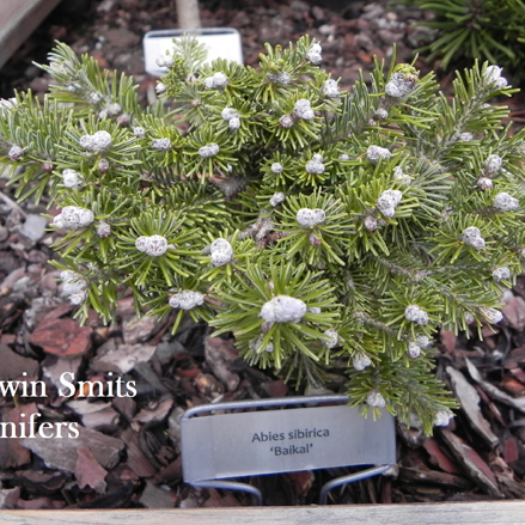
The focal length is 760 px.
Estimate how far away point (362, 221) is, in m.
0.291
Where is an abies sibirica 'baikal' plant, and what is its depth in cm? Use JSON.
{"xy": [288, 209], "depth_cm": 32.1}
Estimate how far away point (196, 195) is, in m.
0.332
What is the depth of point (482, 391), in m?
0.437
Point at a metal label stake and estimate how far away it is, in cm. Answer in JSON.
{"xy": [282, 441], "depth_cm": 36.4}
